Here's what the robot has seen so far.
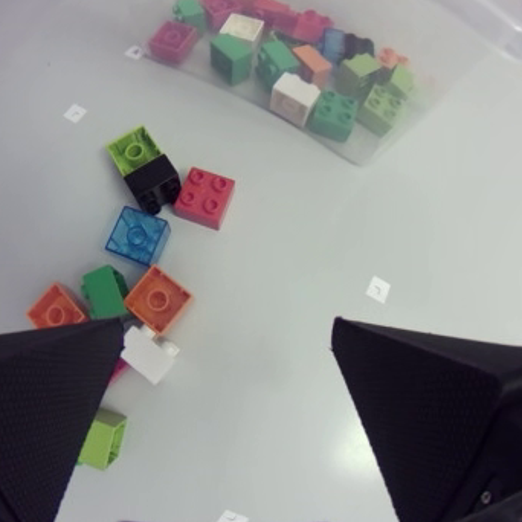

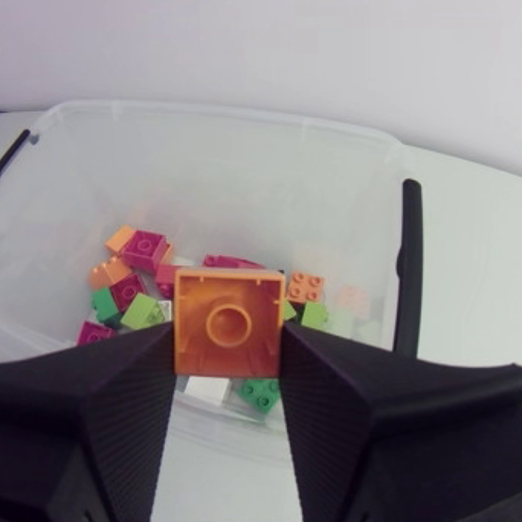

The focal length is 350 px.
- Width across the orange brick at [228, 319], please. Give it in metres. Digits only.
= 0.033
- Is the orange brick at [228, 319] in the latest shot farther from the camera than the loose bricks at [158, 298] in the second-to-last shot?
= nope
